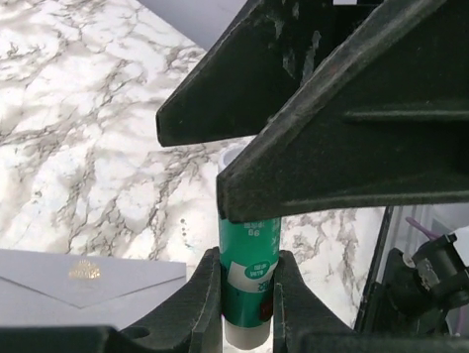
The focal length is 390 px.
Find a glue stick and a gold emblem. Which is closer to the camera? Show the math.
Glue stick: at (248, 245), depth ≈ 11.4 cm
Gold emblem: at (83, 270), depth ≈ 40.8 cm
Compare the depths: 11.4 < 40.8
Answer: glue stick
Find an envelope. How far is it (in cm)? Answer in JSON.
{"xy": [2, 288], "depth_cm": 36.3}
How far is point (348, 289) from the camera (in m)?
0.57
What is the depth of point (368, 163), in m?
0.10
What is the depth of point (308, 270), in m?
0.56
